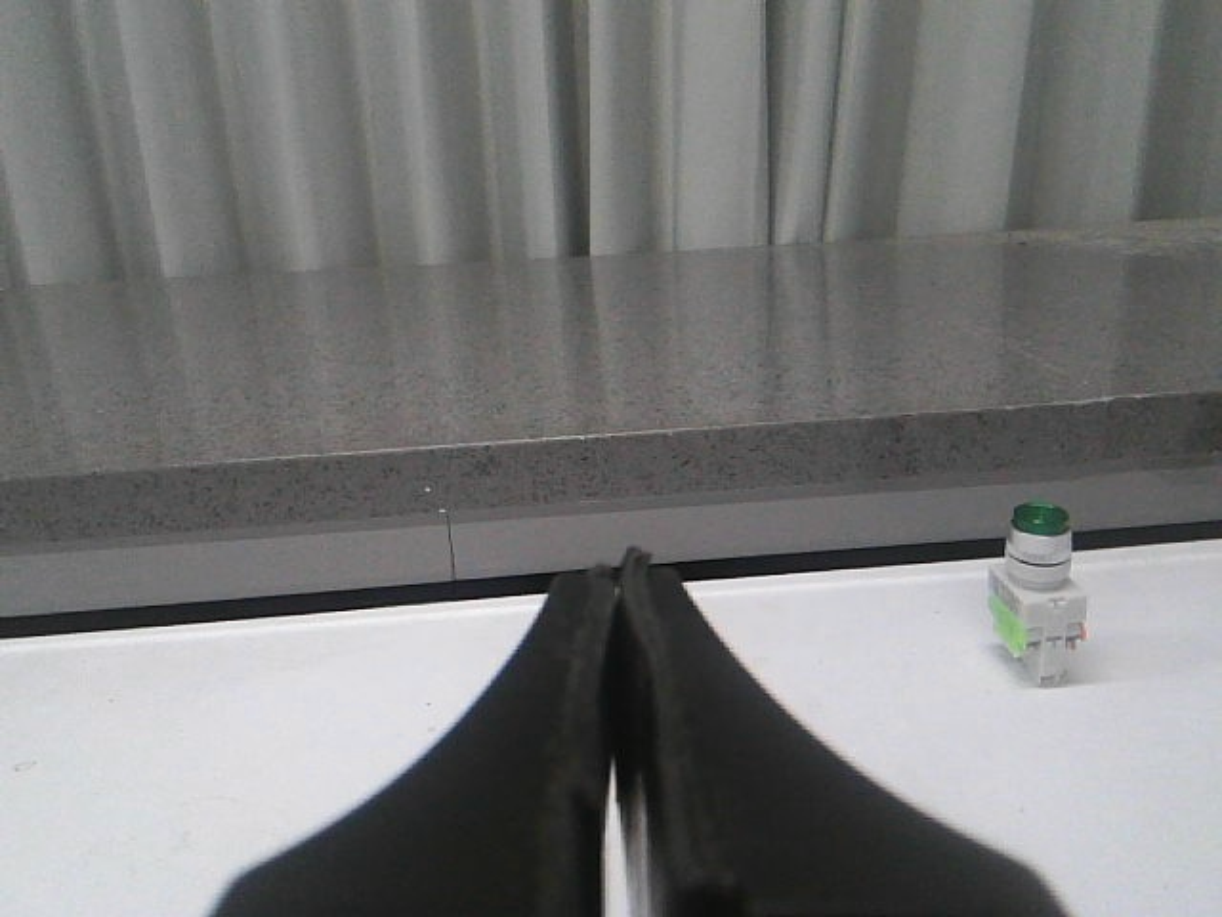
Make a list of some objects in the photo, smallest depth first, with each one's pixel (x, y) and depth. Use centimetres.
- clear bottle green cap: [1035, 516], 42.5 cm
- grey curtain: [138, 136], 103.2 cm

